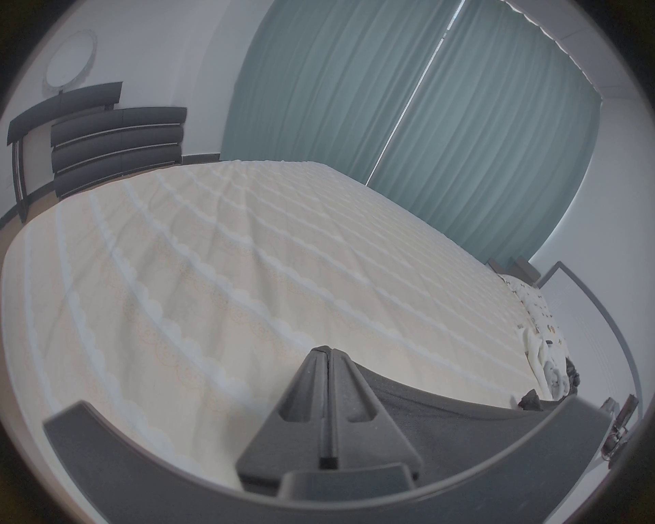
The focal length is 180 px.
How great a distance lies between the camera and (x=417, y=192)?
49.98 inches

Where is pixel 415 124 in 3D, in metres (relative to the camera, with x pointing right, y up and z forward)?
(0.659, 1.033, 1.026)

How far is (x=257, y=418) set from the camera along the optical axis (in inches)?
4.30

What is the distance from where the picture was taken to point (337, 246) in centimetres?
35.4

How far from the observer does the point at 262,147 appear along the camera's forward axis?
5.013ft

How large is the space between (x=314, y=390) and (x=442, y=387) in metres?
0.246

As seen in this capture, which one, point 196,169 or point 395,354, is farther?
point 196,169

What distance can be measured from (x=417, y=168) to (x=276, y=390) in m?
1.539

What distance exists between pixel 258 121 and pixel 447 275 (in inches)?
78.22

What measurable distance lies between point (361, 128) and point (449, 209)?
966 millimetres

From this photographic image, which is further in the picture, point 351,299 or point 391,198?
point 391,198

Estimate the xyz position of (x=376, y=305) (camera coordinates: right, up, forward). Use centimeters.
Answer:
(7.8, -6.7, 26.9)

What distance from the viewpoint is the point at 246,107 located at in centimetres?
133.4

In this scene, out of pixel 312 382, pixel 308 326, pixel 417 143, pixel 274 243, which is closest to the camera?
pixel 312 382

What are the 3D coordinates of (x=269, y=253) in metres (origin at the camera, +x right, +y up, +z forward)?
(-0.086, 0.013, 0.260)

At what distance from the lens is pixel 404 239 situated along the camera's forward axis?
22.46 inches

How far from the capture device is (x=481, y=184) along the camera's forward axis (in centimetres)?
104.6

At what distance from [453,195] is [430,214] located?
9.63 inches

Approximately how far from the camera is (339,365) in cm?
8.0

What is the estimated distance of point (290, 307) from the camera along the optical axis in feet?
0.677

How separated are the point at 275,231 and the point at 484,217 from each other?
1.683 metres

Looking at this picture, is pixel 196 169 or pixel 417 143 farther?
pixel 417 143

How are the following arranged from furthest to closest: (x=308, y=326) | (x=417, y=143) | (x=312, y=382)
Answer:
(x=417, y=143) → (x=308, y=326) → (x=312, y=382)
